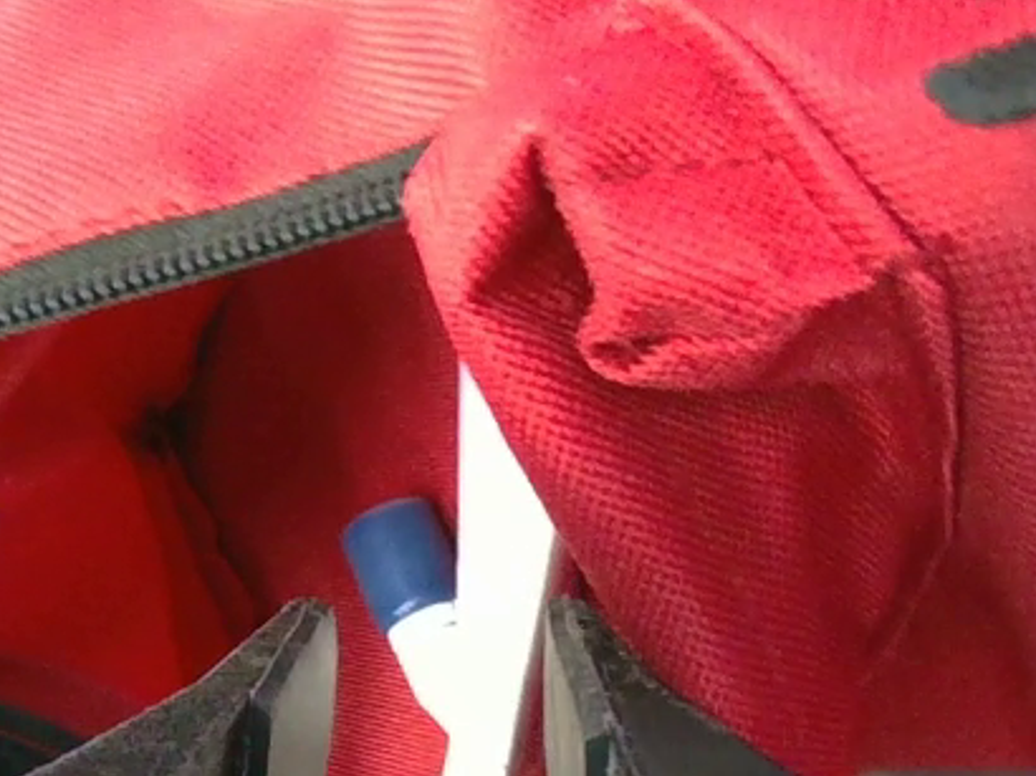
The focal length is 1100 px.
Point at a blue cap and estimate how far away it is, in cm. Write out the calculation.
Pixel: (397, 547)
Opposite edges: (377, 506), (424, 607)
Size in pixels = sqrt((424 - 377)^2 + (607 - 506)^2) = 111 px
Actual size: about 2.4 cm
Depth = focal length * actual size / size in pixels = 1100 * 2.4 / 111 = 23.8 cm
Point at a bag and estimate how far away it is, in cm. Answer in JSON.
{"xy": [956, 218], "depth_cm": 8.2}
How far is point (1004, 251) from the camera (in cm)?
8.1
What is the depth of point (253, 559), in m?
0.268
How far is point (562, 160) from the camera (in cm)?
8.3
